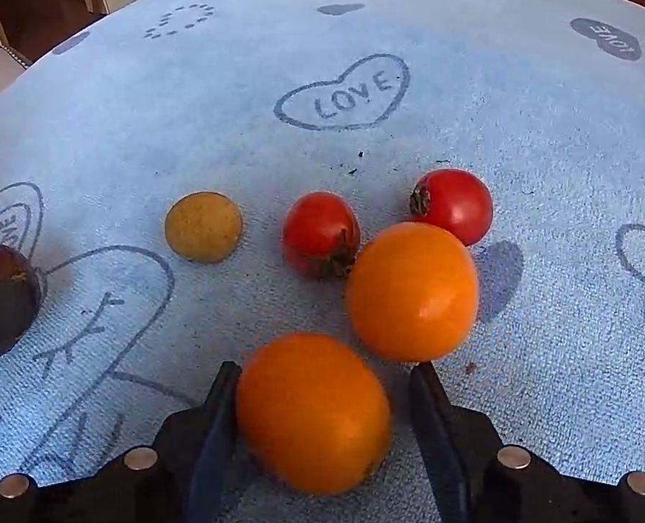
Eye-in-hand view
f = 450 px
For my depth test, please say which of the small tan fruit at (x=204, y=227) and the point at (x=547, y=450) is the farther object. The small tan fruit at (x=204, y=227).
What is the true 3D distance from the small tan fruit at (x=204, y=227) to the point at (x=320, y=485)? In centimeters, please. 9.3 cm.
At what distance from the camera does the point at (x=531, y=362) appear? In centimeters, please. 12.5 cm.
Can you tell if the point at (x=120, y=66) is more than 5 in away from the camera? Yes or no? Yes.
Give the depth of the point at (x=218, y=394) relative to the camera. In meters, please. 0.102 m.
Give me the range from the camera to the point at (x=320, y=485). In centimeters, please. 9.5 cm.
